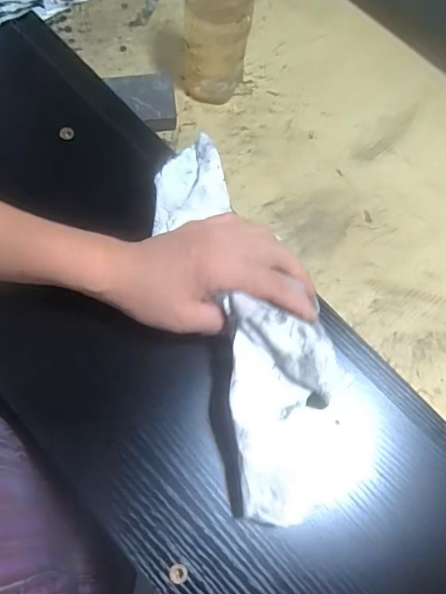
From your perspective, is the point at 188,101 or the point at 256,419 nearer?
the point at 256,419

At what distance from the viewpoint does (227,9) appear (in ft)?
1.781

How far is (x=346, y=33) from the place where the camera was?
71.0cm

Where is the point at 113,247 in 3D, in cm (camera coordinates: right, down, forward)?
(-7.7, -3.4, 33.6)

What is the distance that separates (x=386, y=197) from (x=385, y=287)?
0.376ft

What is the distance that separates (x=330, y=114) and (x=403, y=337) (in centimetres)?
30.0

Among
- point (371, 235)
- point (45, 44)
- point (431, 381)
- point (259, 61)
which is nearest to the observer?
point (45, 44)

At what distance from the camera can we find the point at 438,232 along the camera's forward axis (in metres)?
0.613

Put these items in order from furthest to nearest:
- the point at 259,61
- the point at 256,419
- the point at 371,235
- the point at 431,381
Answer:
the point at 259,61
the point at 371,235
the point at 431,381
the point at 256,419

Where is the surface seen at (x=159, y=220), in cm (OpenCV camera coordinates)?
(-5.3, -6.1, 40.2)

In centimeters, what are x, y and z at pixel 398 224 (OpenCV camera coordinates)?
(20.3, -8.4, 61.3)

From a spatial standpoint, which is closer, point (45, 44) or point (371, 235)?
point (45, 44)

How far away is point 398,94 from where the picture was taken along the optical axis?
2.207ft

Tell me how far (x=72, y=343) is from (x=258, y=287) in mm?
158

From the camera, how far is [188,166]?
0.442 metres

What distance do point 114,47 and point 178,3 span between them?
0.354 ft

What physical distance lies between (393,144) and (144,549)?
548mm

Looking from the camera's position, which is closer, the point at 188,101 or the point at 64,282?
the point at 64,282

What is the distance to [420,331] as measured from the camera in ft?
1.848

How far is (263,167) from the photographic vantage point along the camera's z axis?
0.621 meters

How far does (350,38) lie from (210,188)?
424 millimetres

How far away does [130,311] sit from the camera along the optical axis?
1.111 ft

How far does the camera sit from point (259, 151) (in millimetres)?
630
